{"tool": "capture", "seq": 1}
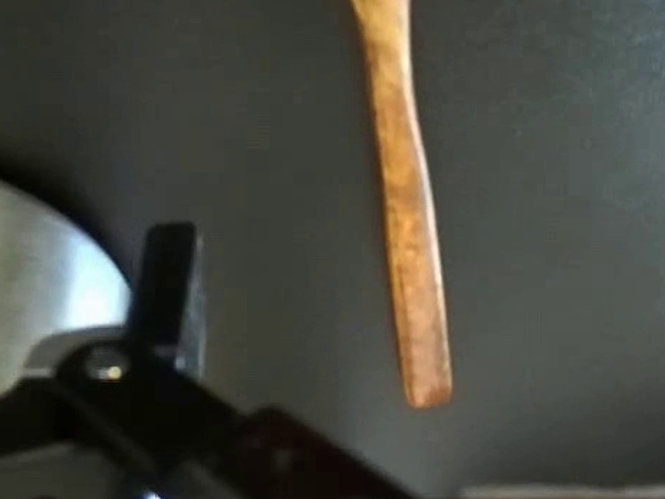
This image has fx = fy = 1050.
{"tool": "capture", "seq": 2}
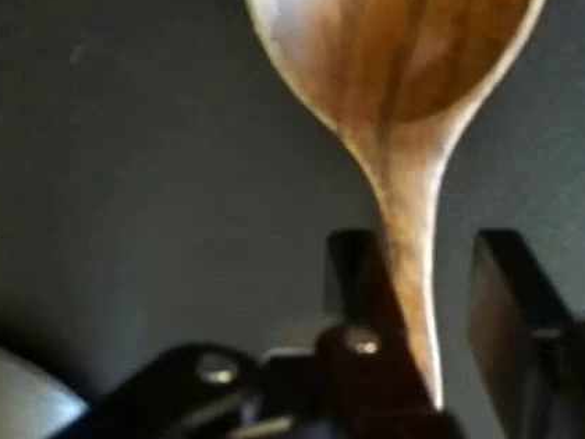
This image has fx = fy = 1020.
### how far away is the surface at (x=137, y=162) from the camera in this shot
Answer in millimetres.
175

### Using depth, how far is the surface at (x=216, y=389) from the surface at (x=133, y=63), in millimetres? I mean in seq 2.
65

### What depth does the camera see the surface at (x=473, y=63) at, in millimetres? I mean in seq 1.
206

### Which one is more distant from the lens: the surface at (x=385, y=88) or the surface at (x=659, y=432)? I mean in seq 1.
surface at (x=659, y=432)

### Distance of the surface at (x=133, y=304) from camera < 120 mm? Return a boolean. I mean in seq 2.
False

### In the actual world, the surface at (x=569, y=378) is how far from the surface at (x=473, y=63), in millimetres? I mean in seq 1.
133

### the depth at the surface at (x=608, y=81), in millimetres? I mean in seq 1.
213

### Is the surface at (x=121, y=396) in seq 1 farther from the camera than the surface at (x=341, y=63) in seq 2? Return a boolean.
False

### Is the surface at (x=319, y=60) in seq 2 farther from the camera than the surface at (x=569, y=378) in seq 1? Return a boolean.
False

